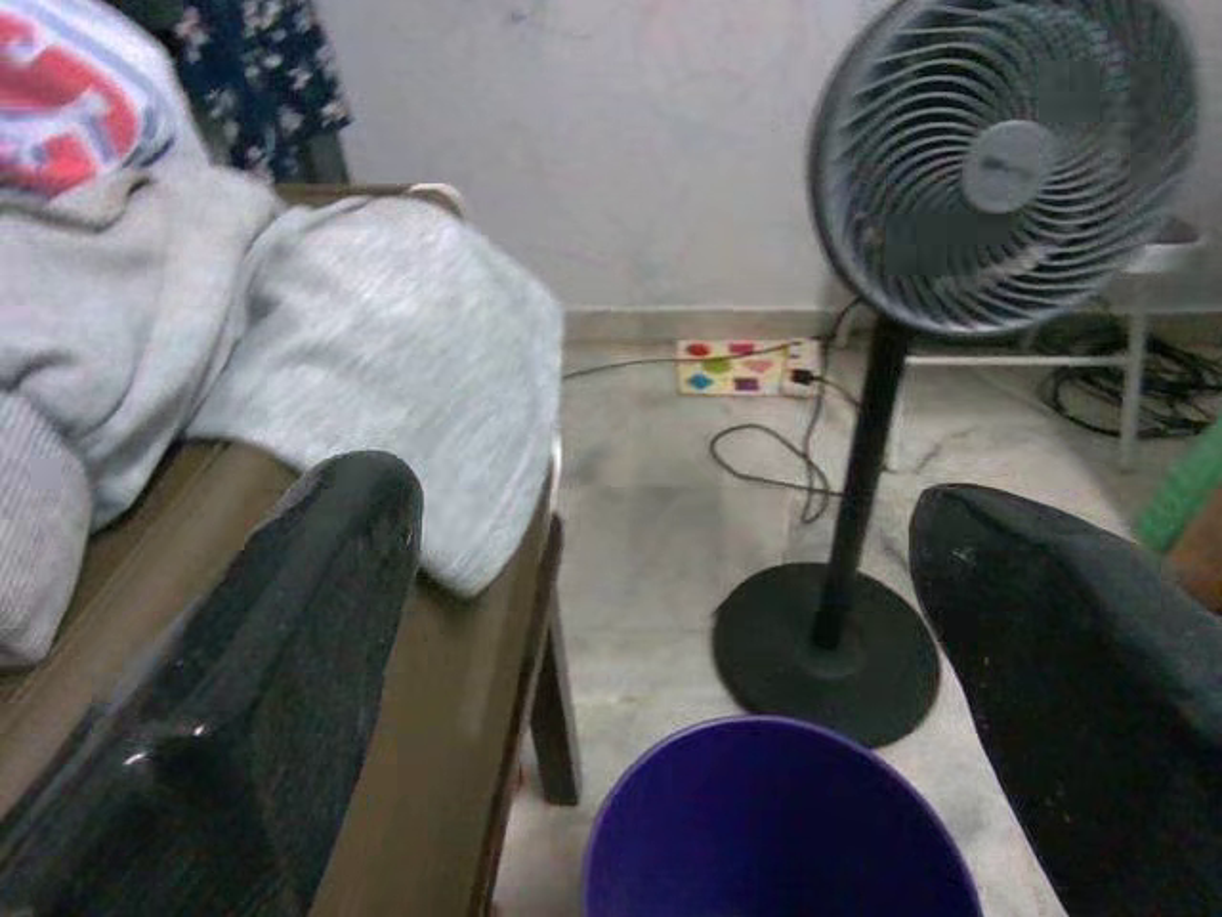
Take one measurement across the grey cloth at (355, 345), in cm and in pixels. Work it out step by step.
True size: about 14.3 cm
Endpoints: (249, 282), (549, 461)
Apparent size = sqrt((549 - 249)^2 + (461 - 282)^2) = 349 px
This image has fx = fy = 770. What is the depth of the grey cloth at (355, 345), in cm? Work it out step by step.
Depth = focal length * true size / apparent size = 770 * 14.3 / 349 = 31.6 cm
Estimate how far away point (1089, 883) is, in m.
0.07
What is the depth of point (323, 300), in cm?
28.5
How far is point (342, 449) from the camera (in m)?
0.27
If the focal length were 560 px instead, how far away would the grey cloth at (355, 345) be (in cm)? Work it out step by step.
Depth = focal length * true size / apparent size = 560 * 14.3 / 349 = 22.9 cm
